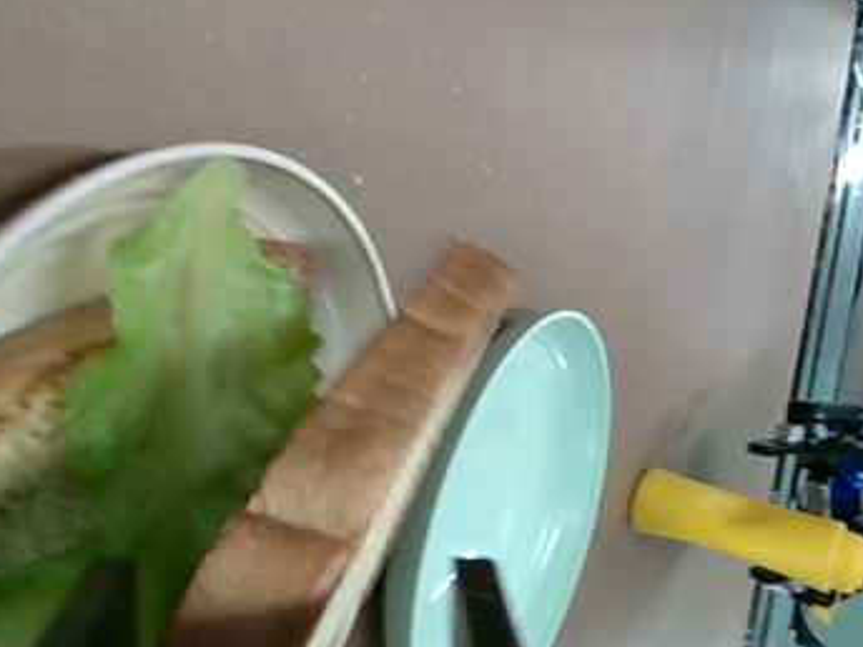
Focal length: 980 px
Input: How far do the arm's fingertips sit from the blue plate seen at [510, 492]? [cm] A rough figure will do. Number only.
Output: 34
Input: How far do the arm's fingertips sit from the lettuce seen at [176, 422]? [cm] A rough figure will do. Number only.
Output: 6
